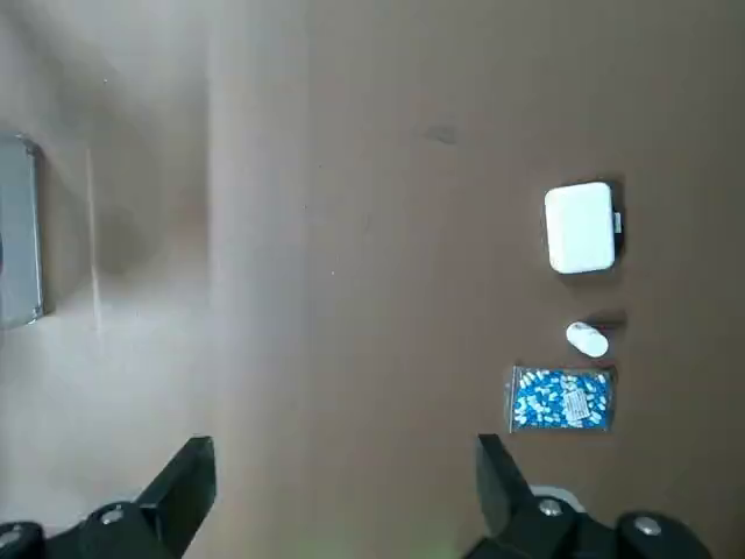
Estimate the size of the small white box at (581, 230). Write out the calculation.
True size ≈ 11.0 cm
Endpoints: (576, 184), (586, 272)
Size in the image = √((586 - 576)² + (272 - 184)²) = 89 px
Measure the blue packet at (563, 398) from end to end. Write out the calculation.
True size ≈ 14.5 cm
Endpoints: (508, 398), (614, 398)
Size in the image = 614 - 508 = 106 px
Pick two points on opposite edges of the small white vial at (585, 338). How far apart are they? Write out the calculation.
True size ≈ 5.7 cm
Endpoints: (569, 325), (605, 353)
Size in the image = √((605 - 569)² + (353 - 325)²) = 46 px
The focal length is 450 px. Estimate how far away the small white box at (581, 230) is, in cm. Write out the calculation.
Depth = focal length · true size / size in the image = 450 · 11.0 / 89 = 55.6 cm
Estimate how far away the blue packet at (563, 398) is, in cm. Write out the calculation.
Depth = focal length · true size / size in the image = 450 · 14.5 / 106 = 61.6 cm
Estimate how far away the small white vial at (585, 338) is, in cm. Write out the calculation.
Depth = focal length · true size / size in the image = 450 · 5.7 / 46 = 55.8 cm
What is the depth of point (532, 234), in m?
0.592
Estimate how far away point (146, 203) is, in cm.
60.3
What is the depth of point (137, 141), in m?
0.591
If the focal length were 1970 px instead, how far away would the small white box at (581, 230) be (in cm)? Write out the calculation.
Depth = focal length · true size / size in the image = 1970 · 11.0 / 89 = 243.5 cm
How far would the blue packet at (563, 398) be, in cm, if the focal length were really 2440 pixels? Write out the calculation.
Depth = focal length · true size / size in the image = 2440 · 14.5 / 106 = 333.8 cm
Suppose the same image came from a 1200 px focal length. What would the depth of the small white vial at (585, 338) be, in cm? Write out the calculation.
Depth = focal length · true size / size in the image = 1200 · 5.7 / 46 = 148.7 cm
